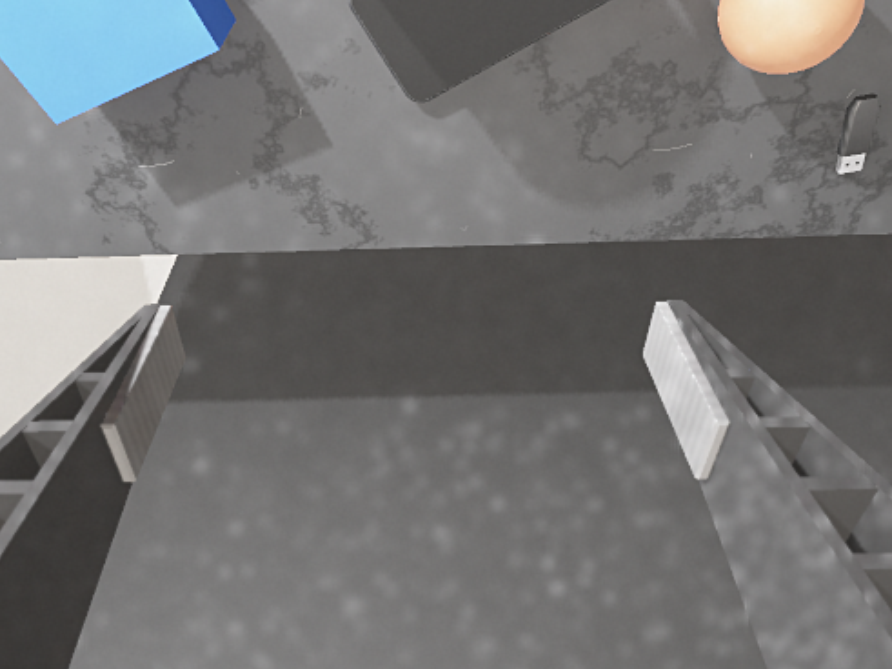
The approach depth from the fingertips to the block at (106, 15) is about 0.20 metres.
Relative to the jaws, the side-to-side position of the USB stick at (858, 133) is 0.24 metres to the right.
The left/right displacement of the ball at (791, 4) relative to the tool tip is 0.16 metres to the right.
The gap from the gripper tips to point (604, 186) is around 0.29 metres.
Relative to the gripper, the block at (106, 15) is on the left.
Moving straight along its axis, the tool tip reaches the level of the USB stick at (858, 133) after 0.24 metres.
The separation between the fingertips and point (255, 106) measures 0.27 metres.
